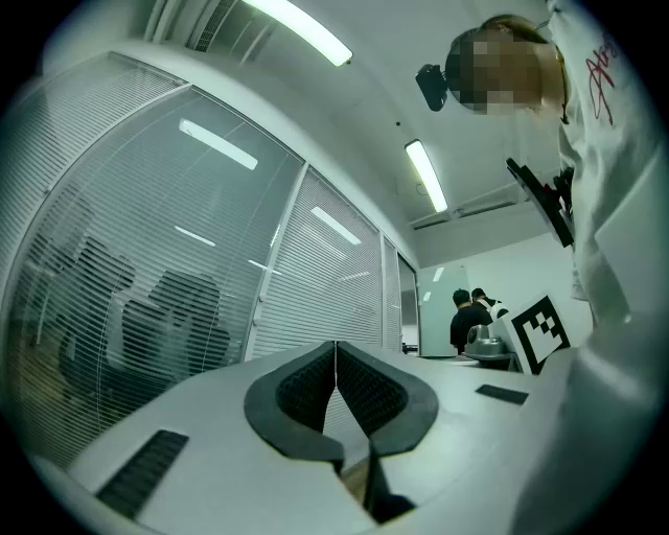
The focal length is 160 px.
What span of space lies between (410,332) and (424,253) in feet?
6.348

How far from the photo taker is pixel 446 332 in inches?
79.78

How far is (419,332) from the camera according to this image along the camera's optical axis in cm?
222.8

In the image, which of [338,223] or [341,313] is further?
[338,223]

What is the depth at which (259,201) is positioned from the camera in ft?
2.649

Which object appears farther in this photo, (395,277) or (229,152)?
(395,277)

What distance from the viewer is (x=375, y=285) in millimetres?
1493

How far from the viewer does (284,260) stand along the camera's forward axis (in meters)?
0.846

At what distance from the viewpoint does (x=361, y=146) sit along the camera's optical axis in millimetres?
2237

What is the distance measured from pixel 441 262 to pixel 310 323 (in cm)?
317.5

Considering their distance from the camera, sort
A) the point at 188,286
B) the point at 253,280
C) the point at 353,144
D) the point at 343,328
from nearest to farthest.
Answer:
the point at 188,286 < the point at 253,280 < the point at 343,328 < the point at 353,144

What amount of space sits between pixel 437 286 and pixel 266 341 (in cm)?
278.9

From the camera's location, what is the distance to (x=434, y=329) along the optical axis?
2155 millimetres

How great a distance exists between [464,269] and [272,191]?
3.123 metres

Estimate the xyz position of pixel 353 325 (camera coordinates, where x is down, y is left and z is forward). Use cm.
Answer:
(43.5, -13.8, 111.6)

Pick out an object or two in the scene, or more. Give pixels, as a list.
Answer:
- open-slat pane (137, 312)

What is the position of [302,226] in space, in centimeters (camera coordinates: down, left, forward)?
(-26.7, 21.4, 100.9)

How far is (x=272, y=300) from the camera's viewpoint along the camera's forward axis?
730mm
